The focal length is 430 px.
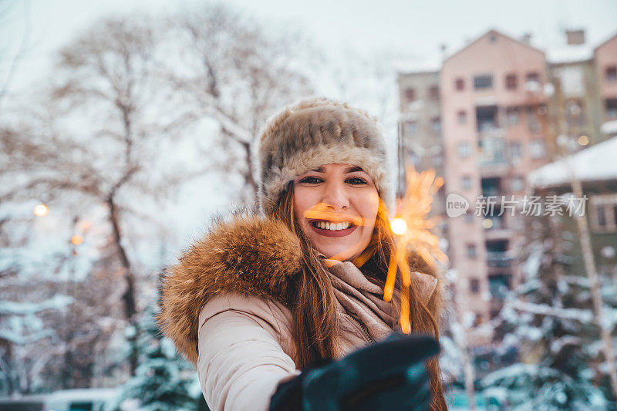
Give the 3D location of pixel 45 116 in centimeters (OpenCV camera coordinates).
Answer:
(-502, -169, 826)

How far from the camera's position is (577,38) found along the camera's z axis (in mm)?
12312

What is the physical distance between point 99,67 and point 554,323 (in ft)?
36.0

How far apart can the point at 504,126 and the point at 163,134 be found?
9561 mm

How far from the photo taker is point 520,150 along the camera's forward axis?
12031 mm

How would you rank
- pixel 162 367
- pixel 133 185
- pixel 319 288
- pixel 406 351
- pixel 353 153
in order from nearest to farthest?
pixel 406 351 < pixel 319 288 < pixel 353 153 < pixel 162 367 < pixel 133 185

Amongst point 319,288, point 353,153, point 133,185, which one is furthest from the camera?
point 133,185

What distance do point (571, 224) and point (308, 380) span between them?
1129cm

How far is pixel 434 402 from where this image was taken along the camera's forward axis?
1276mm

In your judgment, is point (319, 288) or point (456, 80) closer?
point (319, 288)

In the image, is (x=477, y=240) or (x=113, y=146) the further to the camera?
(x=477, y=240)

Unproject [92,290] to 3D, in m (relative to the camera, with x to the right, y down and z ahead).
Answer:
(-5.50, 2.16, 11.05)

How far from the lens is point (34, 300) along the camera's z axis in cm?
905

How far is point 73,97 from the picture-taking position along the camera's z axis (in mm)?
8766

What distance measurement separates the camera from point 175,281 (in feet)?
3.58

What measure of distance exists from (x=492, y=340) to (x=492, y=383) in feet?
6.52

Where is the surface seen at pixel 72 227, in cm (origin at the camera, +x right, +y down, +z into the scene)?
(-445, 42, 815)

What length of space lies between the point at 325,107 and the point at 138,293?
9.27 m

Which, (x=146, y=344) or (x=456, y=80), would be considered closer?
(x=146, y=344)

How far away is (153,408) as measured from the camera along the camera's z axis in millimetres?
5129

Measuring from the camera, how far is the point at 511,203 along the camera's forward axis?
2.64 m

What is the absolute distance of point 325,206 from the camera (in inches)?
50.1

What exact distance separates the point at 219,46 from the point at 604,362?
10788 mm
